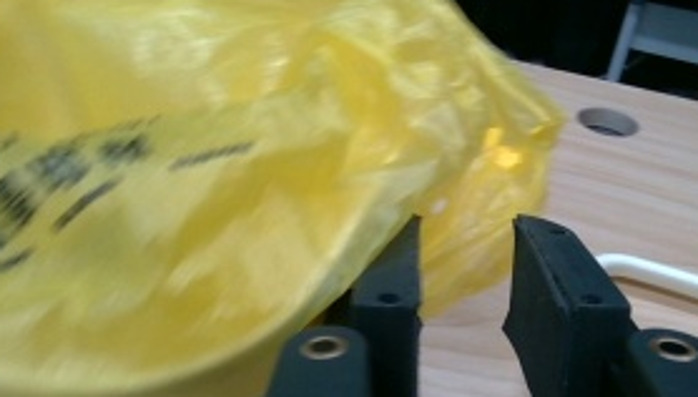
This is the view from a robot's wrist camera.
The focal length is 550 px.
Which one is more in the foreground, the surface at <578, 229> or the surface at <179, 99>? the surface at <179, 99>
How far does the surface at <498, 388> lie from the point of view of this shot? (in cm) 22.6 centimetres
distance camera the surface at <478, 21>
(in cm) 211.0 centimetres
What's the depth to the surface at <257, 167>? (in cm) 9.9 centimetres
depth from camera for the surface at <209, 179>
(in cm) 9.7 centimetres
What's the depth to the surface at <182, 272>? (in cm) 9.3 centimetres
